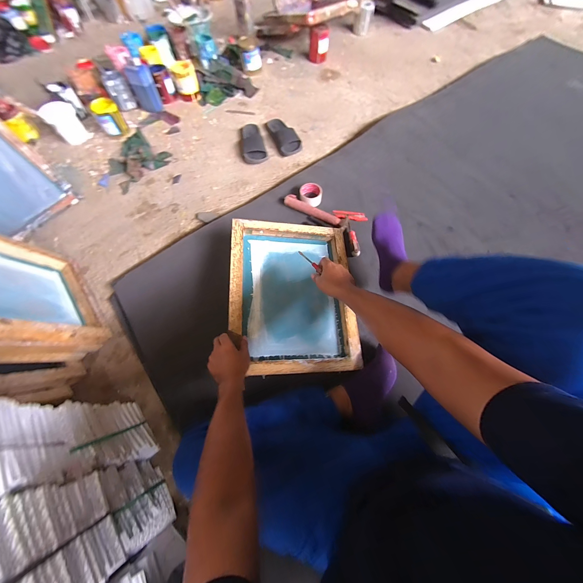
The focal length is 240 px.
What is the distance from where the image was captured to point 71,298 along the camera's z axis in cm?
79.7

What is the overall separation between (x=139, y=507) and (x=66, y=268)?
0.774 meters

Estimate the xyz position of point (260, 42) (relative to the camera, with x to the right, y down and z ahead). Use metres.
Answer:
(-0.178, -1.423, 1.400)

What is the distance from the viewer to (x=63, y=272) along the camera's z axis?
0.829 metres

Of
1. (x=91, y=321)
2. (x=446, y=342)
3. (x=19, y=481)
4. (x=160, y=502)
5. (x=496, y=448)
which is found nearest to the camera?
(x=496, y=448)

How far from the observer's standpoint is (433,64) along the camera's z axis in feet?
4.376

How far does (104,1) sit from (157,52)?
76.8cm

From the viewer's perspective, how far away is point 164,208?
1001 millimetres

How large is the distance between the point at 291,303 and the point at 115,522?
584mm

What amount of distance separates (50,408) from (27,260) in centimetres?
53.3

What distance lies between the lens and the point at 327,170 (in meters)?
1.057

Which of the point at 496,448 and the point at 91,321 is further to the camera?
the point at 91,321

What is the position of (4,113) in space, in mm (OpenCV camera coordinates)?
(-1246, -773, 1064)

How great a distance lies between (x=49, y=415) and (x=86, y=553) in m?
0.254

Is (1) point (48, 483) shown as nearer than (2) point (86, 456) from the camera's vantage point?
Yes

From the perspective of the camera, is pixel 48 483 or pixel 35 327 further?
pixel 35 327

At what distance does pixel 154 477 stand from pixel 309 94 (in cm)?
169.8

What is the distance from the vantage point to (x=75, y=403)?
0.557 meters

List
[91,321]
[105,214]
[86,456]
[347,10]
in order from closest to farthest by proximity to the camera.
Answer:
[86,456] < [91,321] < [105,214] < [347,10]

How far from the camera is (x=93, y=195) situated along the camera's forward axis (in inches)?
40.14

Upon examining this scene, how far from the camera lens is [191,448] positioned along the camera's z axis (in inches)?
21.71

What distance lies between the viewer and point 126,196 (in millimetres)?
1022

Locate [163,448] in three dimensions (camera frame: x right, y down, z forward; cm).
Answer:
(-34.7, 42.6, 66.3)
